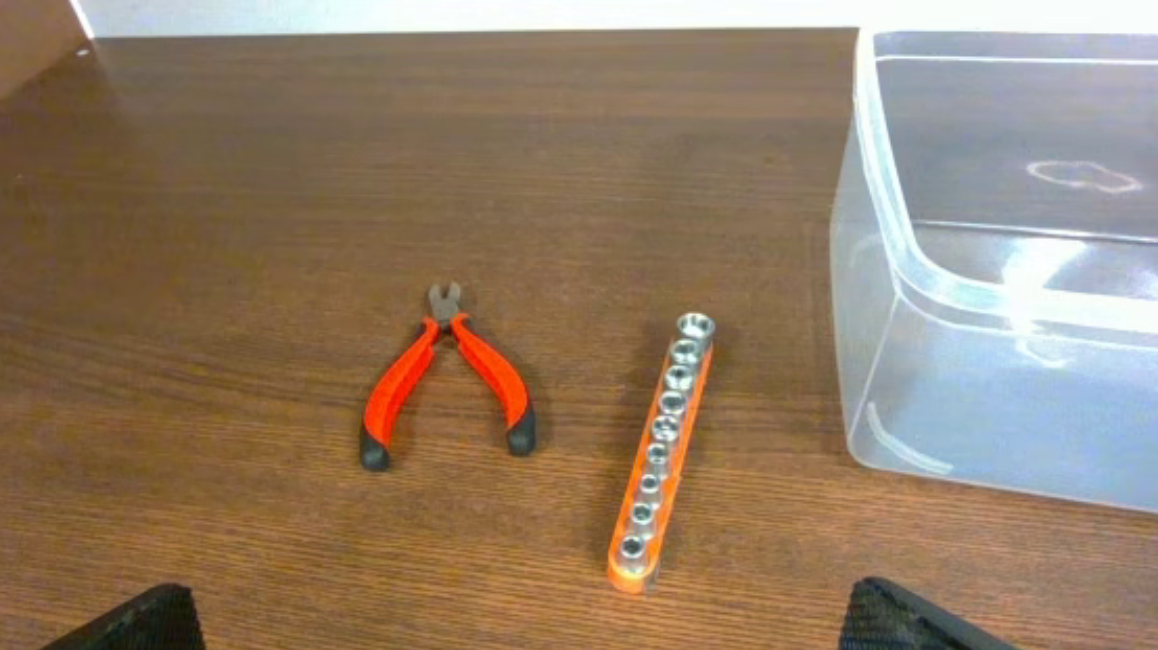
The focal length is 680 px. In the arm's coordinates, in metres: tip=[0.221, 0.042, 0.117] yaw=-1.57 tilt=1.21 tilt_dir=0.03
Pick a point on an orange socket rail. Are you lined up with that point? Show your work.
Orange socket rail: at (630, 575)
Going straight down, the gripper lands: below the picture
Error right in the picture ≈ 0.026 m
Error up in the picture ≈ 0.066 m
Picture right, in the arm's axes = (cos(yaw), sin(yaw)) = (cos(-1.57), sin(-1.57)) = (0.001, -1.000)
Picture up, in the arm's axes = (-sin(yaw), cos(yaw)) = (1.000, 0.001)
Move = error right * picture right + error up * picture up = 0.026 * (0.001, -1.000) + 0.066 * (1.000, 0.001) = (0.066, -0.026) m
Goal = tip + move = (0.221, 0.042) + (0.066, -0.026) = (0.287, 0.016) m
Distance to move = sqrt(0.066^2 + (-0.026)^2) = 0.071 m
Lined up (within 0.02 m)? 0.071 >= 0.02, so no
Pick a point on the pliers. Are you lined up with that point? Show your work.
Pliers: at (448, 322)
Going straight down, the gripper lands: below the picture
Error right in the picture ≈ -0.047 m
Error up in the picture ≈ 0.197 m
Picture right, in the arm's axes = (cos(yaw), sin(yaw)) = (cos(-1.57), sin(-1.57)) = (0.001, -1.000)
Picture up, in the arm's axes = (-sin(yaw), cos(yaw)) = (1.000, 0.001)
Move = error right * picture right + error up * picture up = -0.047 * (0.001, -1.000) + 0.197 * (1.000, 0.001) = (0.197, 0.047) m
Goal = tip + move = (0.221, 0.042) + (0.197, 0.047) = (0.418, 0.089) m
Distance to move = sqrt(0.197^2 + 0.047^2) = 0.203 m
Lined up (within 0.02 m)? 0.203 >= 0.02, so no
